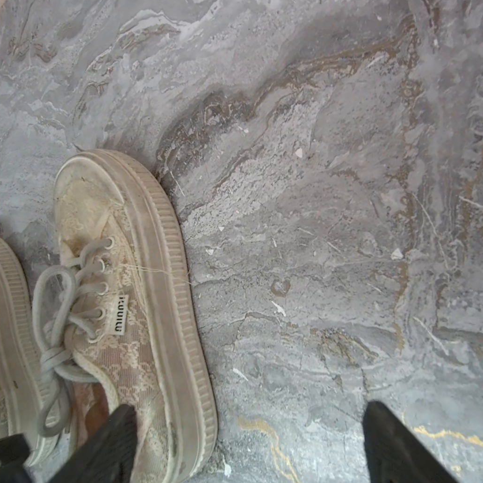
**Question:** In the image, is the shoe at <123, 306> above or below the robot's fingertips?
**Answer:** above

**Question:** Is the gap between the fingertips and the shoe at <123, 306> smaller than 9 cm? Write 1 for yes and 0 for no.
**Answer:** 0

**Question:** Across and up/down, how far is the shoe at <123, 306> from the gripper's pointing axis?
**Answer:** left: 8.8 cm / down: 4.2 cm

